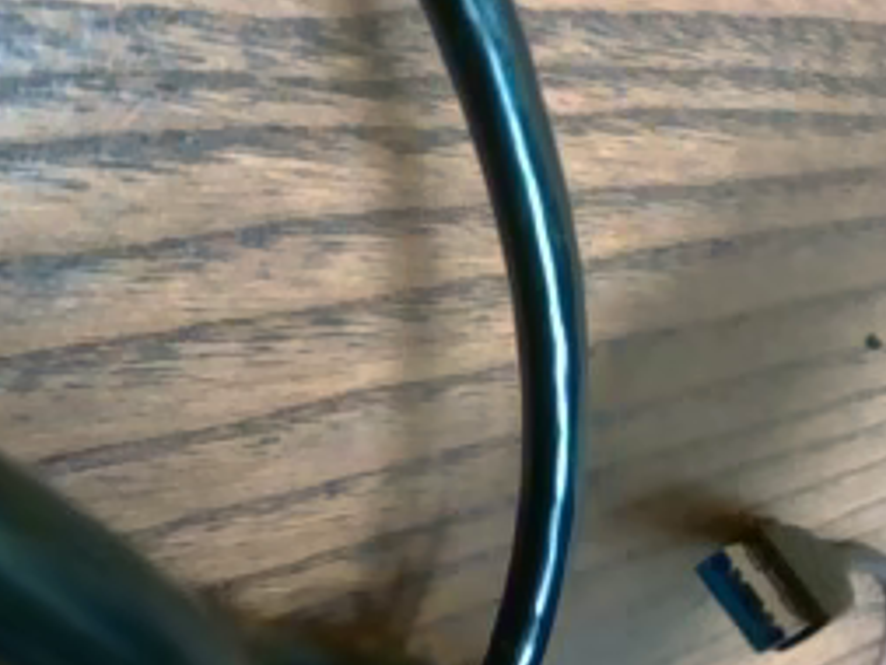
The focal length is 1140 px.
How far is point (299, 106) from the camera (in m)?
0.07
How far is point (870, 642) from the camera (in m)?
0.22
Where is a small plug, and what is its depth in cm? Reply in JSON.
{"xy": [775, 575], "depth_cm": 14.7}
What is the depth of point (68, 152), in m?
0.06
